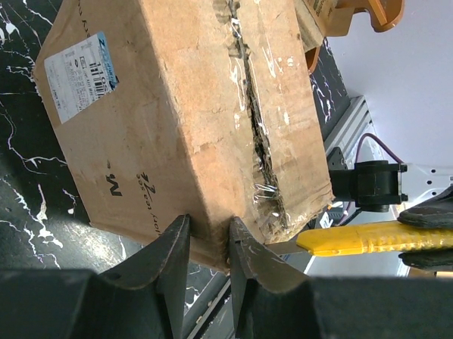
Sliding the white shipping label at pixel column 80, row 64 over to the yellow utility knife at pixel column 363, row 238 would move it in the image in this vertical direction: down.
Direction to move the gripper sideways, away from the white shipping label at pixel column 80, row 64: right.
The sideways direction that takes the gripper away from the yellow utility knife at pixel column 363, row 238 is left.
